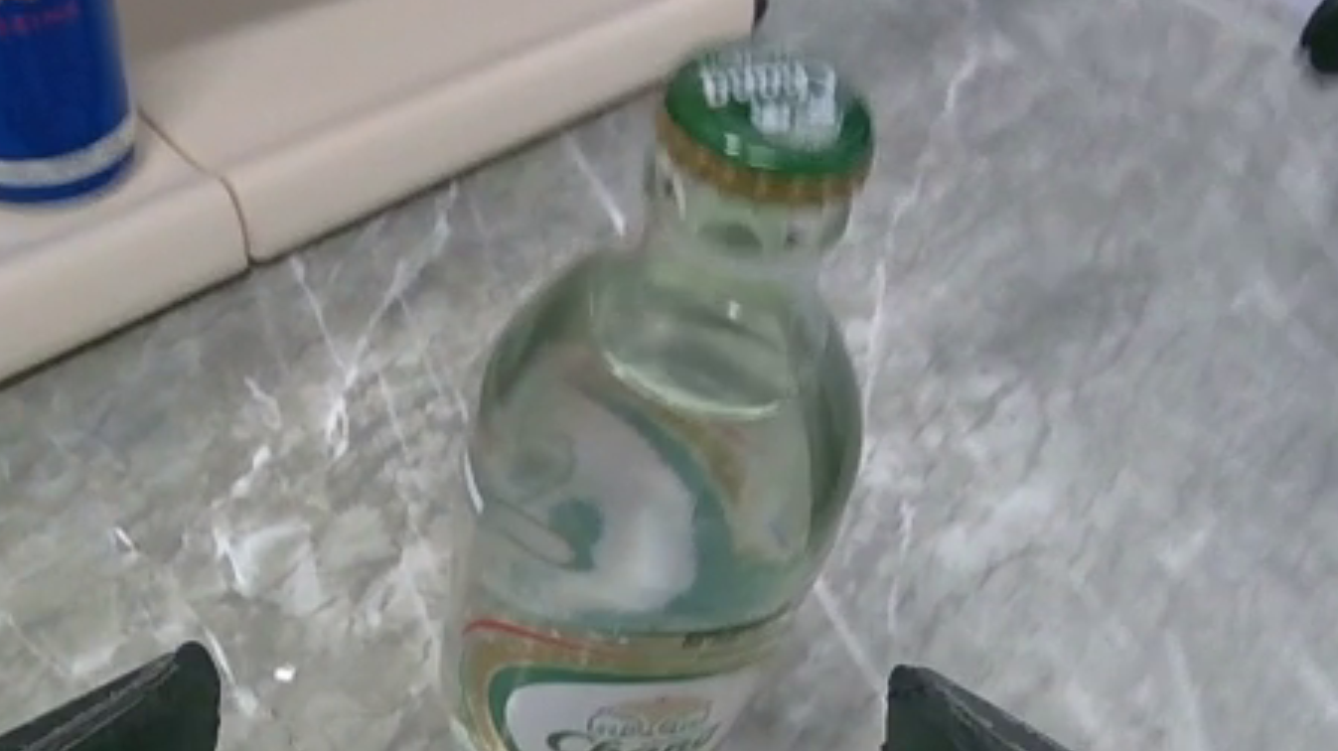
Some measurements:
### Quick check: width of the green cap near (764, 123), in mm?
26 mm

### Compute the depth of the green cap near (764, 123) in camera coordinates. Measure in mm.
Its depth is about 139 mm.

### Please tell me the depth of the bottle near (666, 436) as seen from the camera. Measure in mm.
I'd say 167 mm.

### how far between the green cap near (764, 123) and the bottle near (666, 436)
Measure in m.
About 0.046 m apart.

